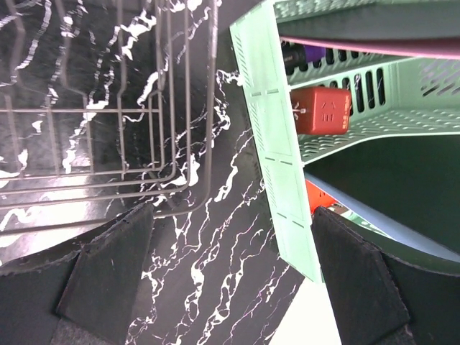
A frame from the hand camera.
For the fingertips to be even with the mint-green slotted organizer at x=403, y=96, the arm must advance 29.5 cm.
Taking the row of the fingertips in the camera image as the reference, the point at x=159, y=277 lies below it.
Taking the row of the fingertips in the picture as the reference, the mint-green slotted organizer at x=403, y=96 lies above it.
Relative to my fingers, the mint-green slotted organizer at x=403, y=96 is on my right.
